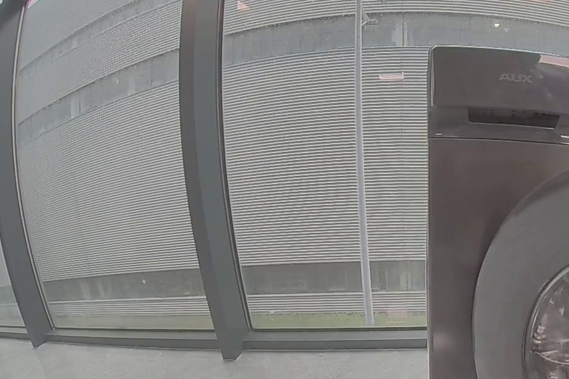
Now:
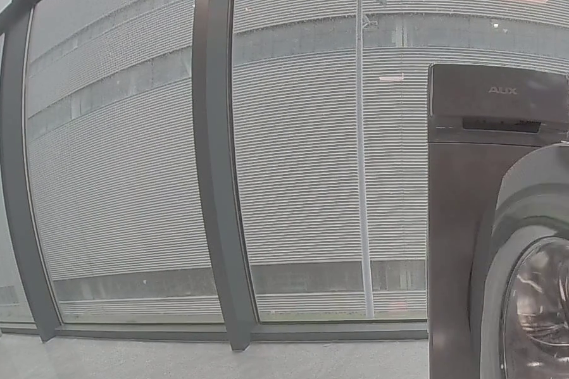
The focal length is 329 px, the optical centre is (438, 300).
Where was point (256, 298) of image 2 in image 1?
[249, 303]
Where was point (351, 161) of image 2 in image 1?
[349, 160]
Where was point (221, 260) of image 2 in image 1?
[210, 265]
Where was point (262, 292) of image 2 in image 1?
[261, 292]
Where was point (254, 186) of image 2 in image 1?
[251, 186]
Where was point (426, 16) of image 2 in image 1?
[428, 8]
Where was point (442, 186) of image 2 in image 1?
[445, 189]
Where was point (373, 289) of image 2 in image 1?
[372, 289]
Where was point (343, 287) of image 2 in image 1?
[343, 287]
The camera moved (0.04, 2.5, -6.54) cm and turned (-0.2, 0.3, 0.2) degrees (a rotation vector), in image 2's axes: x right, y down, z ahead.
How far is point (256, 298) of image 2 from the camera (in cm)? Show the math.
In image 1: (249, 303)
Lens distortion: too large to triangulate
Depth by eye ≈ 133.9 cm
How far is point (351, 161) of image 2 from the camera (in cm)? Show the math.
In image 1: (349, 160)
Lens distortion: too large to triangulate
Depth by eye ≈ 115.2 cm
